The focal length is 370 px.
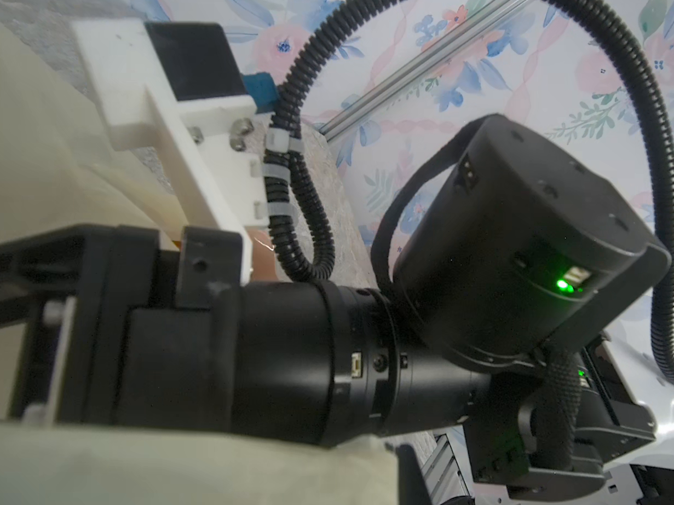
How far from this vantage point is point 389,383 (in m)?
0.13

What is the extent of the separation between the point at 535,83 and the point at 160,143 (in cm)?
80.6

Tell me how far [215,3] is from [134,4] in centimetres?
10.6

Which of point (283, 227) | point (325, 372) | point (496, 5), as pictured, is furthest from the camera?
point (496, 5)

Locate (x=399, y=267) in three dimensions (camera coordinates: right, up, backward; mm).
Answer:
(24, -5, -132)

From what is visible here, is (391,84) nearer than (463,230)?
No

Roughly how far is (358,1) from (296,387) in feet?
0.39

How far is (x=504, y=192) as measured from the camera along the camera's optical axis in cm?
8.7

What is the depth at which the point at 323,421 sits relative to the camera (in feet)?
0.40

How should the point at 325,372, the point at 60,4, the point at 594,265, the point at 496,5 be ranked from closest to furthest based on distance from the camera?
1. the point at 594,265
2. the point at 325,372
3. the point at 60,4
4. the point at 496,5

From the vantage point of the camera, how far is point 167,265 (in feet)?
0.31

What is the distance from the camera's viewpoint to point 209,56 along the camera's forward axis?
0.463ft

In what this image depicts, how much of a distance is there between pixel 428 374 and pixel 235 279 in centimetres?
7.7

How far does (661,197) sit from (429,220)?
0.09 meters

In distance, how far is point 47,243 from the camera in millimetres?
90

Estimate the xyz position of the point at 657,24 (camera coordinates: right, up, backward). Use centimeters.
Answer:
(60.1, 40.0, -59.6)

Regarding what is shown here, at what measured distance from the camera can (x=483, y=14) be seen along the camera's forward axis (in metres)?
0.75

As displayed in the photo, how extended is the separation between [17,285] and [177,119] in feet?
0.21

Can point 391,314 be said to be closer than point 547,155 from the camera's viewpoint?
No

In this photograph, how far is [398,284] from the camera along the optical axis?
132mm

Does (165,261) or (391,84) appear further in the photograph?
(391,84)

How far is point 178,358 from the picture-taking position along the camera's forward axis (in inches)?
3.34

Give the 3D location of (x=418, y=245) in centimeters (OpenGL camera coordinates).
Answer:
(2.8, 0.2, -12.0)
